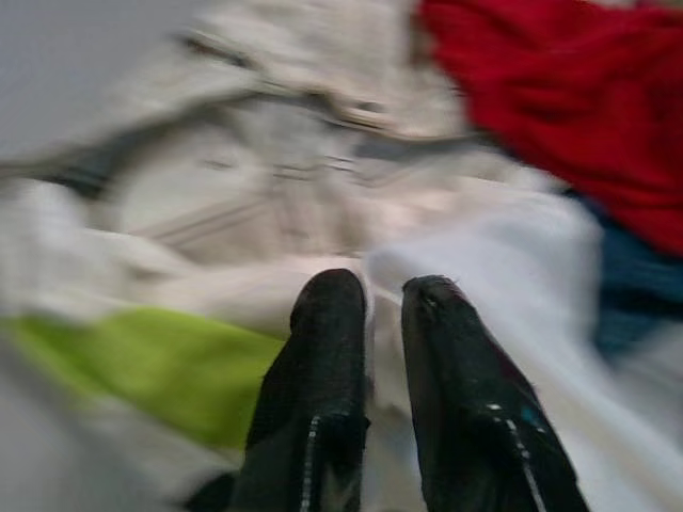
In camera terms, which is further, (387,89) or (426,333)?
(387,89)

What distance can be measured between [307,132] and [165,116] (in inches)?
2.98

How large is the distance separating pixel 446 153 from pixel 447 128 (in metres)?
0.016

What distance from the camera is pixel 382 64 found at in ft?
1.013

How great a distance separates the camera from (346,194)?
0.815 ft

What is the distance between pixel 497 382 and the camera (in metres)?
0.063

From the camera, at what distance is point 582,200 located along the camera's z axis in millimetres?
273

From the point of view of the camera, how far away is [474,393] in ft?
0.201

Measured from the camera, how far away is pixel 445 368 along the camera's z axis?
6.6 cm

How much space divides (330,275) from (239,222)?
0.144 m

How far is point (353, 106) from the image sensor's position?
0.845 feet

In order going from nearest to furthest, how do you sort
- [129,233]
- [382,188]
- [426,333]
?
[426,333]
[129,233]
[382,188]

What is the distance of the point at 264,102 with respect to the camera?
0.775 feet

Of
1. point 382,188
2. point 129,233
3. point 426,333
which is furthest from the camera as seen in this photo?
point 382,188

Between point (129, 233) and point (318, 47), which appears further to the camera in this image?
point (318, 47)

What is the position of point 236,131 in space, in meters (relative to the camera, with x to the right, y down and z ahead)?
(-0.059, -0.070, 0.235)

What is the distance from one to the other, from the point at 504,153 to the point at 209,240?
19.5cm

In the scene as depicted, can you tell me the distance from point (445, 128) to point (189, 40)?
172 mm

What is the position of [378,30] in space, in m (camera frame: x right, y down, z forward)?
(0.025, -0.169, 0.316)

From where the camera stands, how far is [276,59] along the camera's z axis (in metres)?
0.246

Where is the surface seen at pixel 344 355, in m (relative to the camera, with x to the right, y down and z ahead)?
(0.000, 0.015, 0.067)

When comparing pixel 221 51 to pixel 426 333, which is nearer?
pixel 426 333
